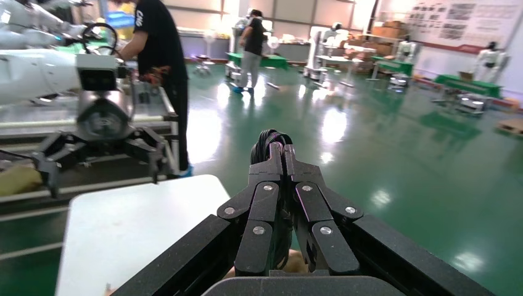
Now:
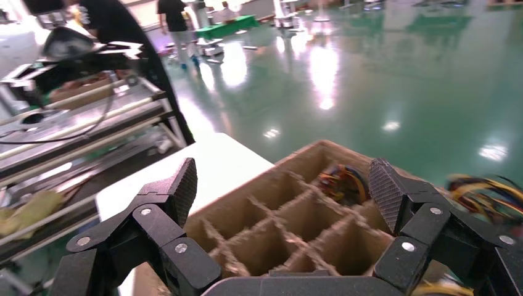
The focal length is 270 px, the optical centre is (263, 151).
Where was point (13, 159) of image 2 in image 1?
[10, 131]
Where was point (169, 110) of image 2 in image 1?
[175, 133]
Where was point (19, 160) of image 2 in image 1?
[15, 133]
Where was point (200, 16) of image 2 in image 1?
[238, 41]
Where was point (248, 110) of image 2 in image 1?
[251, 145]
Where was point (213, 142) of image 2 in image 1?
[202, 185]
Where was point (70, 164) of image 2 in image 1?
hidden
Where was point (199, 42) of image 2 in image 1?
[228, 64]
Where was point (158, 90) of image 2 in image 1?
[172, 112]
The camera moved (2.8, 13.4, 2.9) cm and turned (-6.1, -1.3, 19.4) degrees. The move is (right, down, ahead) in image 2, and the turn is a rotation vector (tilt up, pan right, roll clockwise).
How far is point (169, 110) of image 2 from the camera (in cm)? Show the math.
Match in image 1: (175, 133)
Lens distortion: small
Without the rotation = (175, 133) rotated by (6.1, 1.3, -19.4) degrees = (175, 134)
Parallax in y = 134 − 110 = 24 px
Pixels from centre = 134 − 151 = -17 px
Depth = (focal length × move down − pixels from centre × move ahead) / parallax = (270 × 13.4 − (-17) × 2.9) / 24 = (3618 − (-49.3)) / 24 = 3667.3 / 24 = 152.8 cm
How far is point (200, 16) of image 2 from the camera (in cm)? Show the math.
Match in image 1: (238, 41)
Lens distortion: small
Without the rotation = (238, 41) rotated by (6.1, 1.3, -19.4) degrees = (201, 21)
Parallax in y = 21 − 16 = 5 px, too small to triangulate
Depth by eye ≈ 638.4 cm
